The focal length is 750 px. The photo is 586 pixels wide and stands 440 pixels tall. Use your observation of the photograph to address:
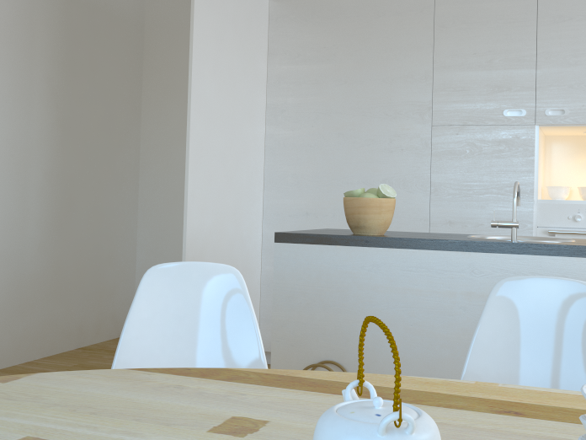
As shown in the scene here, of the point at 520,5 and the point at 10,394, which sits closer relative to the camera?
the point at 10,394

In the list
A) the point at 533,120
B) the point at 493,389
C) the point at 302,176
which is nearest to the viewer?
the point at 493,389

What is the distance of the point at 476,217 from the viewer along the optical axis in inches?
171

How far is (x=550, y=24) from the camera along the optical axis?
4.17 m

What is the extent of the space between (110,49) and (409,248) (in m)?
3.62

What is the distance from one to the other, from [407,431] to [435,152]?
3.76 metres

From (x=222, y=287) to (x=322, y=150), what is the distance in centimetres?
279

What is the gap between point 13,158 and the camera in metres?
4.68

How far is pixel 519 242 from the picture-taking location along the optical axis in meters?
2.57

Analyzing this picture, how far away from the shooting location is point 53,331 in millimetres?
5102

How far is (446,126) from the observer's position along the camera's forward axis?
173 inches

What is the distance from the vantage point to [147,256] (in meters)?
5.91

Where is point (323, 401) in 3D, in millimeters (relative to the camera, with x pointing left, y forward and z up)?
(-54, 1304, -312)

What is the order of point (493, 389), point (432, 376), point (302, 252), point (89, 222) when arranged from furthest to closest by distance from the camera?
point (89, 222)
point (302, 252)
point (432, 376)
point (493, 389)

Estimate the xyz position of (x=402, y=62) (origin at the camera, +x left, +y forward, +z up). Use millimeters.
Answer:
(-668, 4502, 963)

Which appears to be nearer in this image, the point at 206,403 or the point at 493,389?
the point at 206,403

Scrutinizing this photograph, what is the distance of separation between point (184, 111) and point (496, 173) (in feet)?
8.43

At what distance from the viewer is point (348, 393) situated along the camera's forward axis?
0.91 m

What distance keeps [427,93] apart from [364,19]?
0.62 m

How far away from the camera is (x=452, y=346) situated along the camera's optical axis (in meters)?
2.62

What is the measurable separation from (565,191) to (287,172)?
172 cm

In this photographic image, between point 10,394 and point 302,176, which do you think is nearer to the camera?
point 10,394

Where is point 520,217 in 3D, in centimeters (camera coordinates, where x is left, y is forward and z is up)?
(-131, 425, 2)
